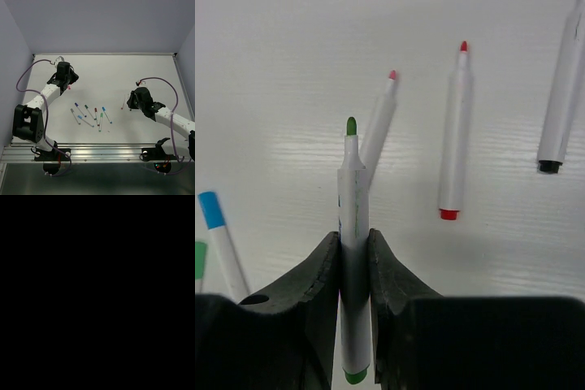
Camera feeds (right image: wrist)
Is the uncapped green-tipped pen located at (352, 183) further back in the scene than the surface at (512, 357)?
yes
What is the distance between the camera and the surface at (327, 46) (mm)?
Depth: 221 mm.
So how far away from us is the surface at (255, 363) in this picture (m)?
It's roughly 0.043 m from the lens.
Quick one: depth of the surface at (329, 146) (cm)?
22.5 cm from the camera.
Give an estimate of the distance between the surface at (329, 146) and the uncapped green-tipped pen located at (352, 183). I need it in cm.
Somewhere around 10.3 cm.
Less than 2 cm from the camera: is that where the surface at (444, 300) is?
no
